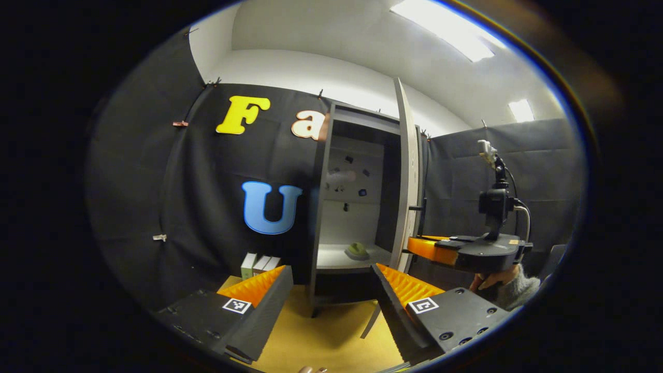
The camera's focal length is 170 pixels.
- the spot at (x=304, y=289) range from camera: 72.6 centimeters
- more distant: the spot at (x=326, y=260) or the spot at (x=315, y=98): the spot at (x=315, y=98)
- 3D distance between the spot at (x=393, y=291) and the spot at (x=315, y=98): 124.9 centimeters
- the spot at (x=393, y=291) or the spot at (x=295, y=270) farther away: the spot at (x=295, y=270)
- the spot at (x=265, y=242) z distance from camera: 80.4 centimeters
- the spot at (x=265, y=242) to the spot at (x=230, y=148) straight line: 61.3 centimeters
